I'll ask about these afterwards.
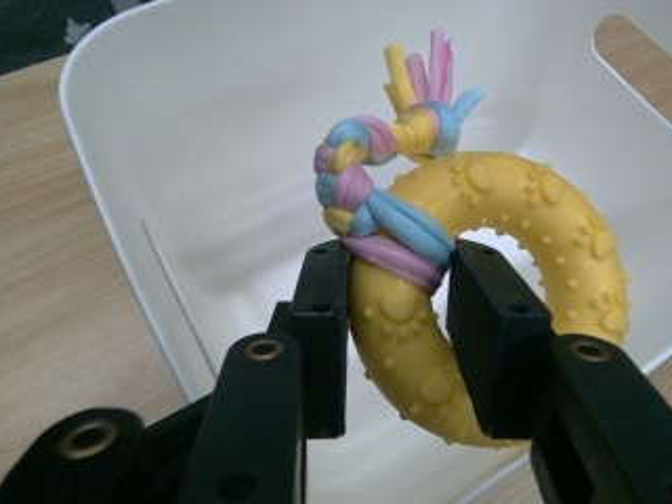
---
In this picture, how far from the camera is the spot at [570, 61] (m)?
Approximately 0.262 meters.
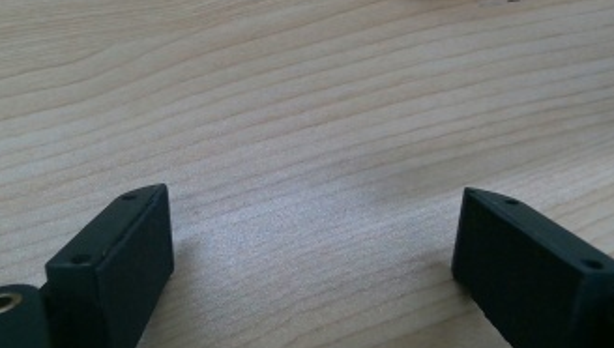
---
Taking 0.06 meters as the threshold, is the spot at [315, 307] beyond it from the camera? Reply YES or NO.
YES.
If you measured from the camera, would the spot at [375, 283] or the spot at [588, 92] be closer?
The spot at [375, 283].
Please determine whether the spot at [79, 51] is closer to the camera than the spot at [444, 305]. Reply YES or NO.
NO.
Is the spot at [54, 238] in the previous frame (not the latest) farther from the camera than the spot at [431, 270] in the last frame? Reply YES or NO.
YES.
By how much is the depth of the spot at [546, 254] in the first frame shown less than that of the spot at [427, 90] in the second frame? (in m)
0.052 meters.
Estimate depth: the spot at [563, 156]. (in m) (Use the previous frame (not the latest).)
Approximately 0.296 meters.
